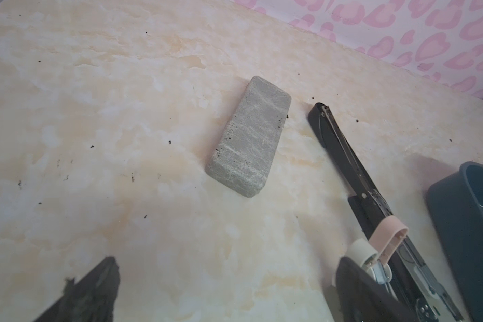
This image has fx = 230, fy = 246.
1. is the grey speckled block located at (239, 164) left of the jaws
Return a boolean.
False
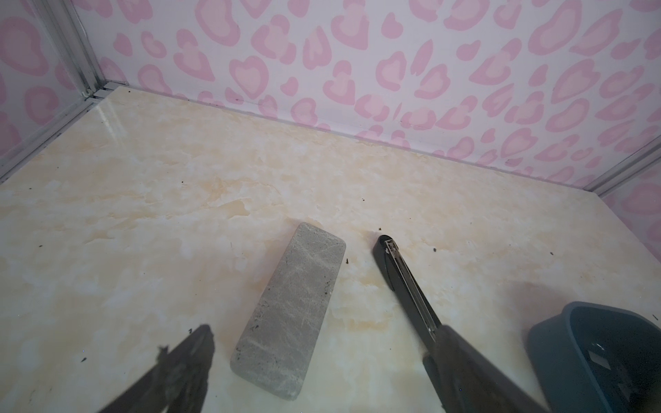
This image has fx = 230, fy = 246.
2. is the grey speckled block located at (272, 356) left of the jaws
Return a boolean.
True
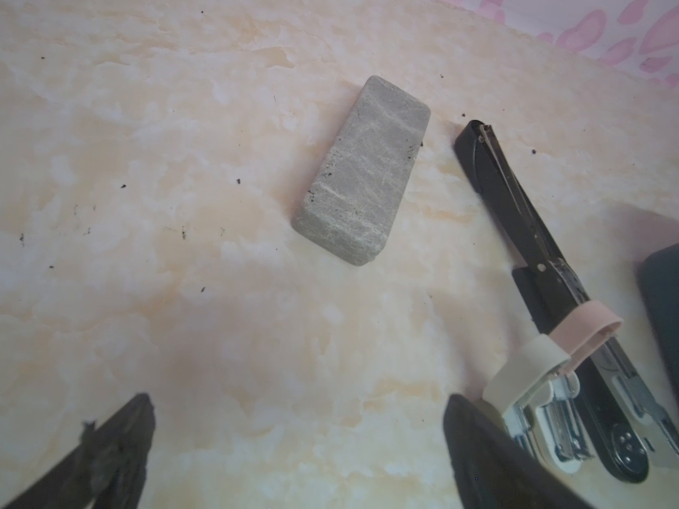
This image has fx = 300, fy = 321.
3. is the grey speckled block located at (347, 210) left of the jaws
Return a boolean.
False
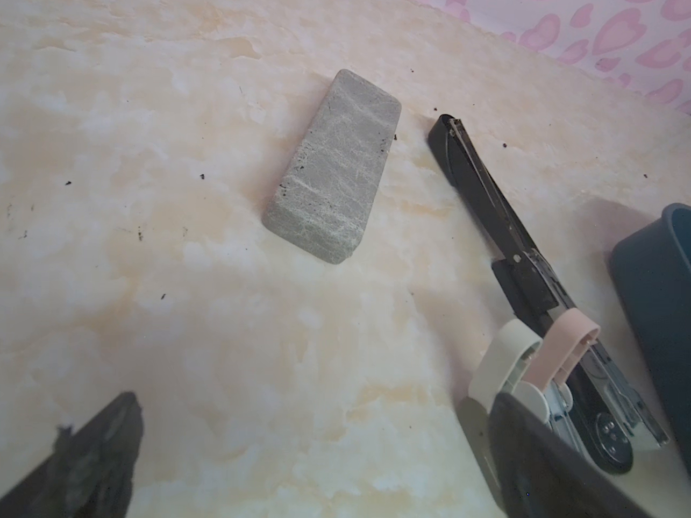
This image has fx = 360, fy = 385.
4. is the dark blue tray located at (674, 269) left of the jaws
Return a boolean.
False
